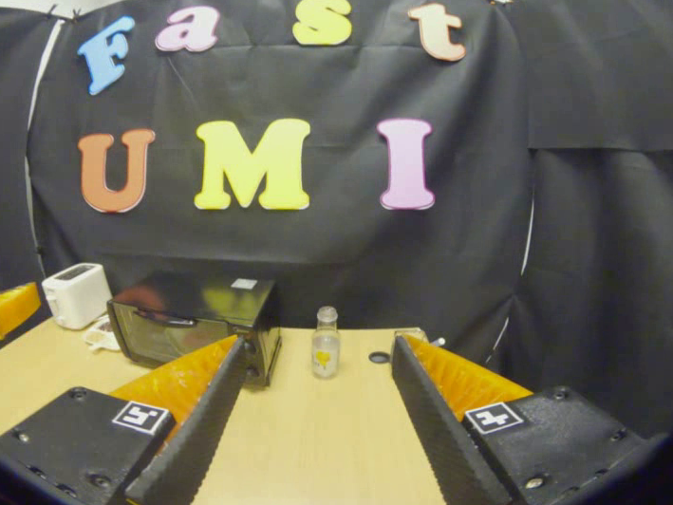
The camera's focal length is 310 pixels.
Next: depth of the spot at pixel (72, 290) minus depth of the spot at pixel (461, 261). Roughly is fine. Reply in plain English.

Estimated -32cm.

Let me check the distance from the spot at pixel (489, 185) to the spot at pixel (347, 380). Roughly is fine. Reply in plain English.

My estimate is 77cm.

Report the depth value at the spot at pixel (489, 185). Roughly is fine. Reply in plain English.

Looks like 87cm.

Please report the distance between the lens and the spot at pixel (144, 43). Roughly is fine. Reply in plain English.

I'd estimate 68cm.

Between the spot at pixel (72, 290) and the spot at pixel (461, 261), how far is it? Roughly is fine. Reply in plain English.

119cm or so.

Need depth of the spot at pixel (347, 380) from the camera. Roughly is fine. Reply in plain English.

Approximately 62cm.

